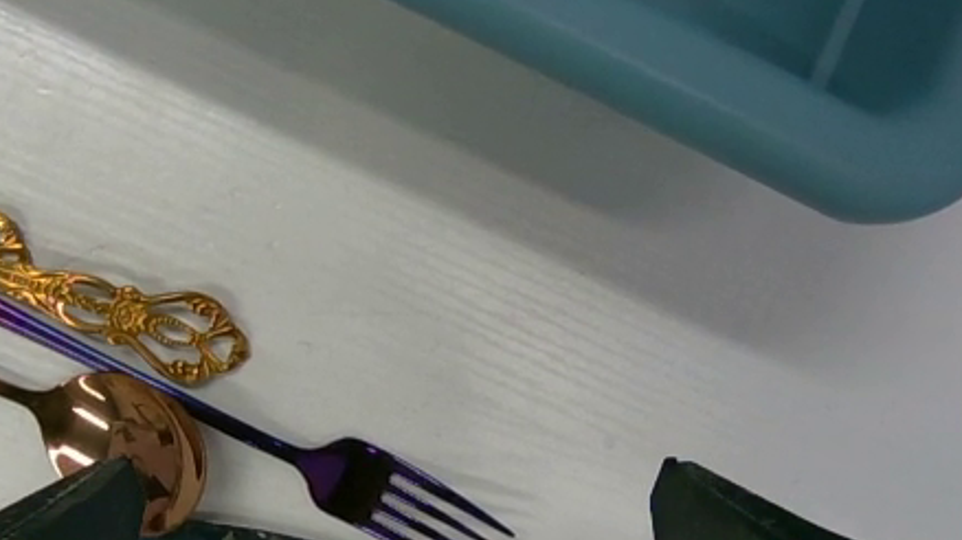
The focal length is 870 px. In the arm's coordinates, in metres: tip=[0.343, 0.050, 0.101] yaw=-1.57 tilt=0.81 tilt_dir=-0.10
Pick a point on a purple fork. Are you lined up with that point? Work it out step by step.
Purple fork: pixel (361, 484)
Where the gripper would land if lowered straight down: (360, 414)
Gap right in the picture: about 0.000 m
Gap up in the picture: about -0.019 m
Picture right, in the arm's axes = (cos(yaw), sin(yaw)) = (cos(-1.57), sin(-1.57)) = (0.001, -1.000)
Picture up, in the arm's axes = (-sin(yaw), cos(yaw)) = (1.000, 0.001)
Move = gap right * picture right + gap up * picture up = 0.000 * (0.001, -1.000) + (-0.019) * (1.000, 0.001) = (-0.019, 0.000) m
Target = tip + move = (0.343, 0.050) + (-0.019, 0.000) = (0.324, 0.050) m
Distance to move = sqrt((-0.019)^2 + 0.000^2) = 0.019 m
Lined up (within 0.02 m)? 0.019 < 0.02, so yes
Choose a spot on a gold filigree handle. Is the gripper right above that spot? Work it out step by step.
Gold filigree handle: pixel (161, 328)
Where the gripper would land if lowered straight down: (360, 414)
Gap right in the picture: about -0.056 m
Gap up in the picture: about 0.026 m
Picture right, in the arm's axes = (cos(yaw), sin(yaw)) = (cos(-1.57), sin(-1.57)) = (0.001, -1.000)
Picture up, in the arm's axes = (-sin(yaw), cos(yaw)) = (1.000, 0.001)
Move = gap right * picture right + gap up * picture up = -0.056 * (0.001, -1.000) + 0.026 * (1.000, 0.001) = (0.026, 0.056) m
Target = tip + move = (0.343, 0.050) + (0.026, 0.056) = (0.369, 0.106) m
Distance to move = sqrt(0.026^2 + 0.056^2) = 0.062 m
Lined up (within 0.02 m)? 0.062 >= 0.02, so no
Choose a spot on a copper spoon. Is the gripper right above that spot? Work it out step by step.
Copper spoon: pixel (97, 415)
Where the gripper would land if lowered straight down: (360, 414)
Gap right in the picture: about -0.070 m
Gap up in the picture: about 0.003 m
Picture right, in the arm's axes = (cos(yaw), sin(yaw)) = (cos(-1.57), sin(-1.57)) = (0.001, -1.000)
Picture up, in the arm's axes = (-sin(yaw), cos(yaw)) = (1.000, 0.001)
Move = gap right * picture right + gap up * picture up = -0.070 * (0.001, -1.000) + 0.003 * (1.000, 0.001) = (0.003, 0.070) m
Target = tip + move = (0.343, 0.050) + (0.003, 0.070) = (0.346, 0.120) m
Distance to move = sqrt(0.003^2 + 0.070^2) = 0.070 m
Lined up (within 0.02 m)? 0.070 >= 0.02, so no
